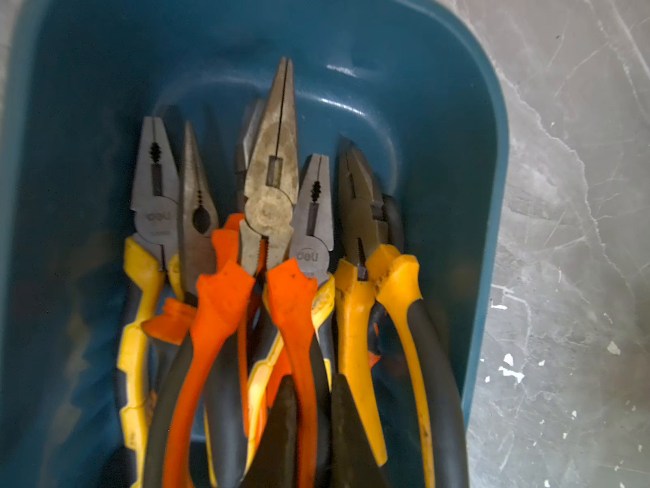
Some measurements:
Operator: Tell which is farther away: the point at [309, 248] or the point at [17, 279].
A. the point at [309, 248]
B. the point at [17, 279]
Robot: A.
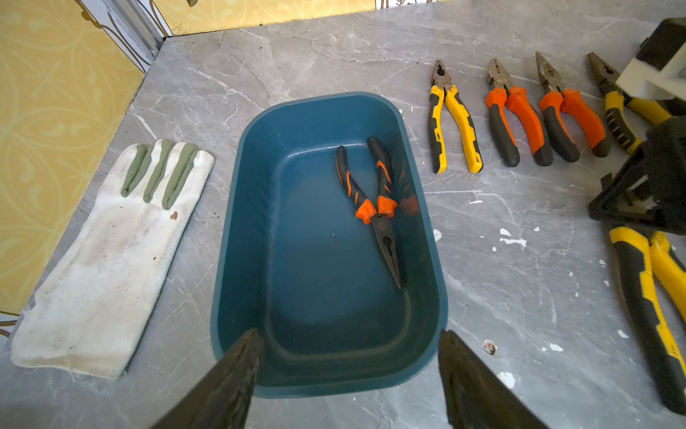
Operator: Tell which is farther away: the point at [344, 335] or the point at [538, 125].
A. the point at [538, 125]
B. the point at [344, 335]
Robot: A.
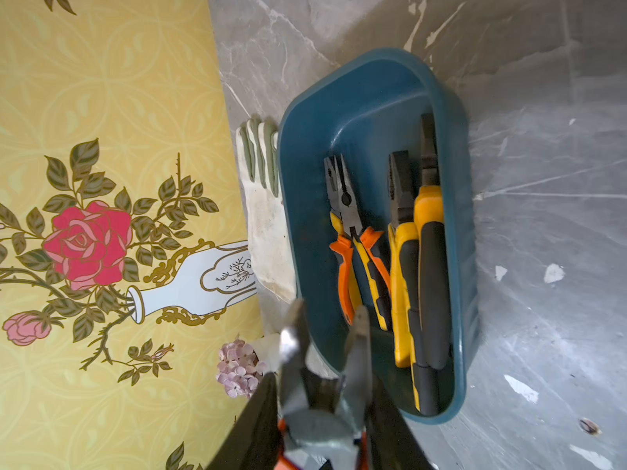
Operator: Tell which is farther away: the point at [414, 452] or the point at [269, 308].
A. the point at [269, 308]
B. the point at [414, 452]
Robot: A.
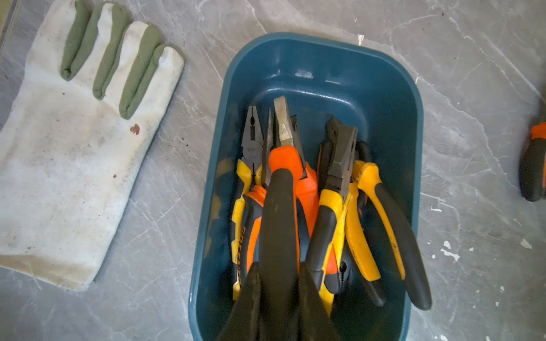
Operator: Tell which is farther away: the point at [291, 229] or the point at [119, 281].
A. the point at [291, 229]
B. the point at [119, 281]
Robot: B.
